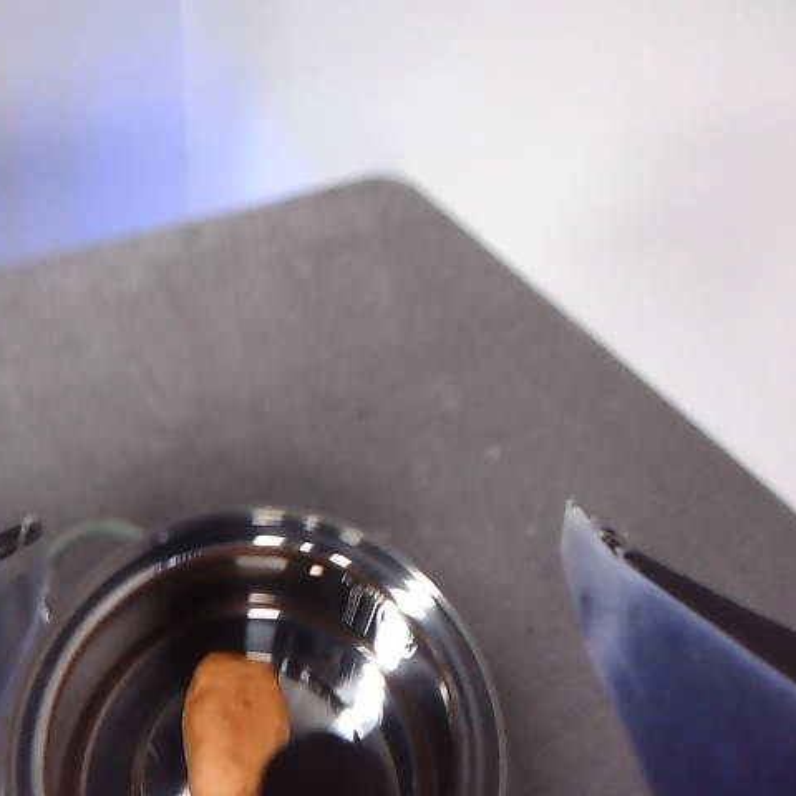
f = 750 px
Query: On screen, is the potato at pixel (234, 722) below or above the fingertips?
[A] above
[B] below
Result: B
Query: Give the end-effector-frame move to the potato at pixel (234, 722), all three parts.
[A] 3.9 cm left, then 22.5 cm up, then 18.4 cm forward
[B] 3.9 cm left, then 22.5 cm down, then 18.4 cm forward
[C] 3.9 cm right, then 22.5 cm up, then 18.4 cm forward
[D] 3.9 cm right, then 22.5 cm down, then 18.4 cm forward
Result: B
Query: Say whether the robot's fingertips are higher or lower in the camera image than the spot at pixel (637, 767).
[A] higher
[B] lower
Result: A
